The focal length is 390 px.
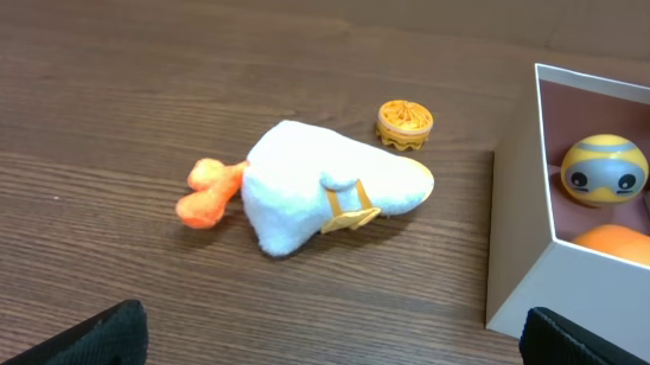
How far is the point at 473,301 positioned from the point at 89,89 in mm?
412

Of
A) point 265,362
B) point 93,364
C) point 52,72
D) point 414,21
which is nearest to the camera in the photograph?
point 93,364

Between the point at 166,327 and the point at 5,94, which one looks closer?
the point at 166,327

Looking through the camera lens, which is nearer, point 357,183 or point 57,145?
point 357,183

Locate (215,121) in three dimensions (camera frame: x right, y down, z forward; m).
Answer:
(-0.105, -0.059, 0.375)

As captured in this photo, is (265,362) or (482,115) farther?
(482,115)

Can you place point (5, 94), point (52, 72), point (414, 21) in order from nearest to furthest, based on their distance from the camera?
point (5, 94) → point (52, 72) → point (414, 21)

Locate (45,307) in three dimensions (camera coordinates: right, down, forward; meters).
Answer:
(-0.167, 0.075, 0.233)

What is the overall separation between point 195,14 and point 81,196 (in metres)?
0.355

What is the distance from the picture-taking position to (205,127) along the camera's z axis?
1.207 feet

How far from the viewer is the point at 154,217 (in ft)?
0.941

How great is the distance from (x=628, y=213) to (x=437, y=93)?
0.724 ft

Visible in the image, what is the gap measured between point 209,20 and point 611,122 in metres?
0.494

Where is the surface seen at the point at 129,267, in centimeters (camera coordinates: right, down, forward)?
(-12.8, 5.6, 25.6)

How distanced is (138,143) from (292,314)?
0.214m

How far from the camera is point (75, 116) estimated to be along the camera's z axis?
36.8 cm

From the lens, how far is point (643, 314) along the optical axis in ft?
0.593

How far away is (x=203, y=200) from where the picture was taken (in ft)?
0.813

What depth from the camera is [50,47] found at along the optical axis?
0.459 metres

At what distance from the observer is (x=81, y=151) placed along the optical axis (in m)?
0.334

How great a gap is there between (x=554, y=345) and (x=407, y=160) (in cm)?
19.8

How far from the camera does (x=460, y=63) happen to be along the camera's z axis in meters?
0.498

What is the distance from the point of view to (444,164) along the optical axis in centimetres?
35.0
